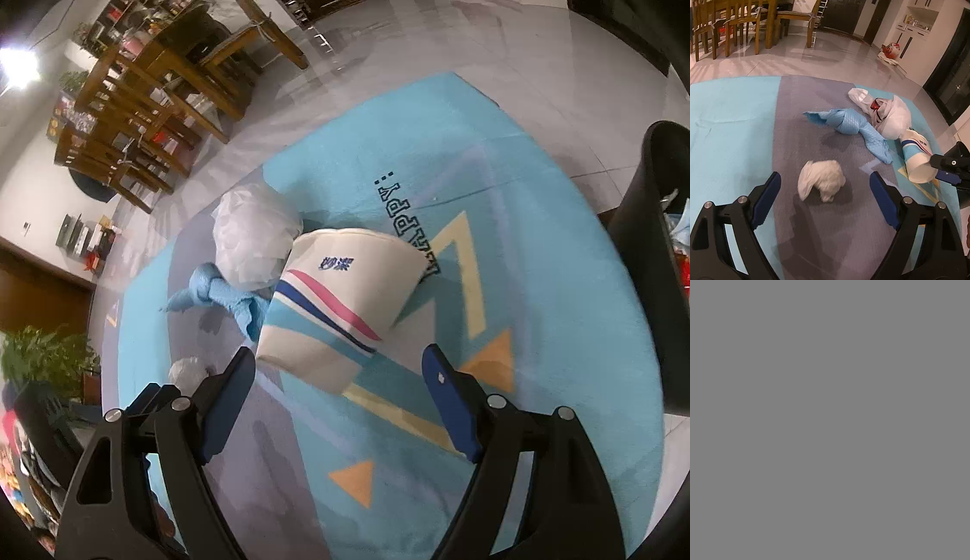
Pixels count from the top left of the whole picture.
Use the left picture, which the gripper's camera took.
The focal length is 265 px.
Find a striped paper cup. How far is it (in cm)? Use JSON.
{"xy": [341, 301], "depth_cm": 13.2}
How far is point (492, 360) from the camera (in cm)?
11.9
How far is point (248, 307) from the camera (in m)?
0.192
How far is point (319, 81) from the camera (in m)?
0.985
